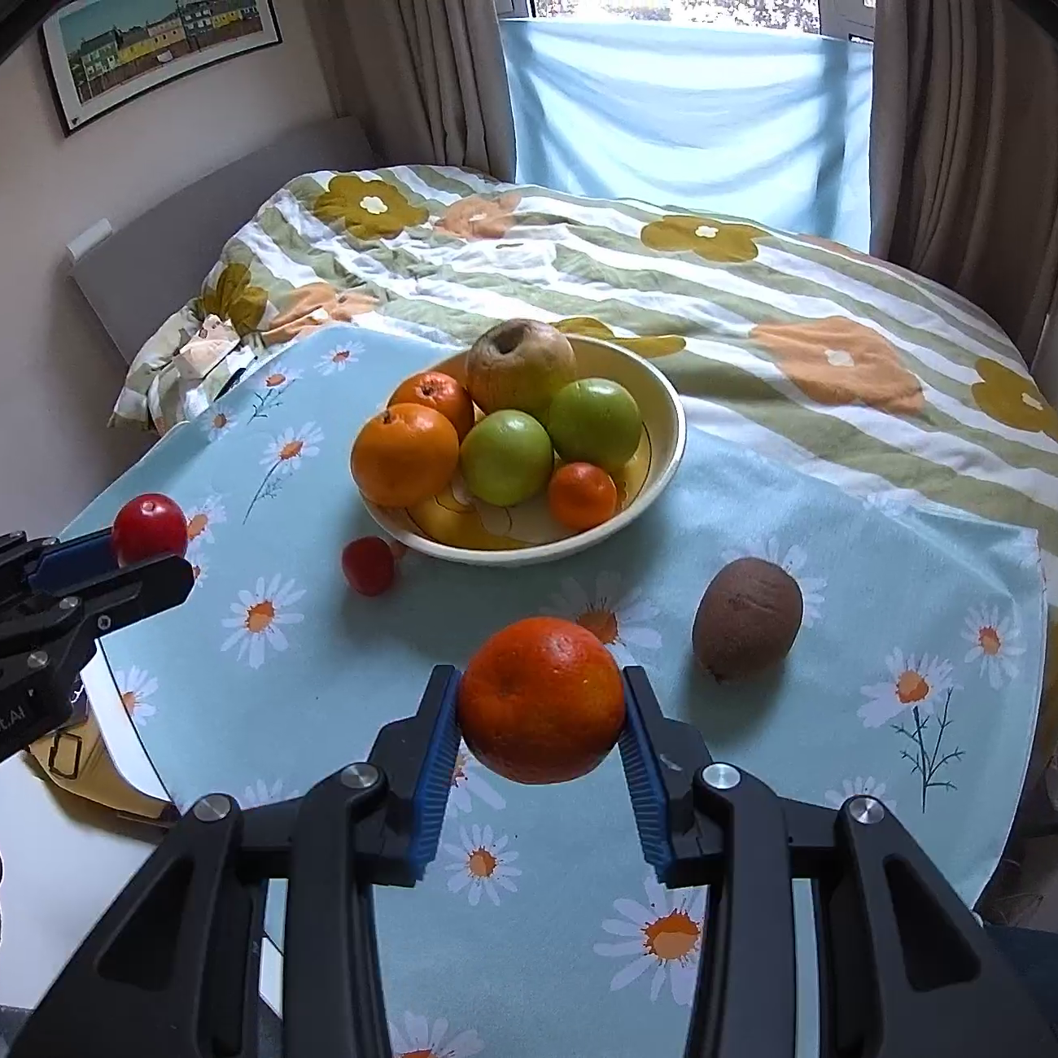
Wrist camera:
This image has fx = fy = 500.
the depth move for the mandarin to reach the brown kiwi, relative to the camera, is farther
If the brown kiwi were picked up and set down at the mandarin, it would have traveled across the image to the left.
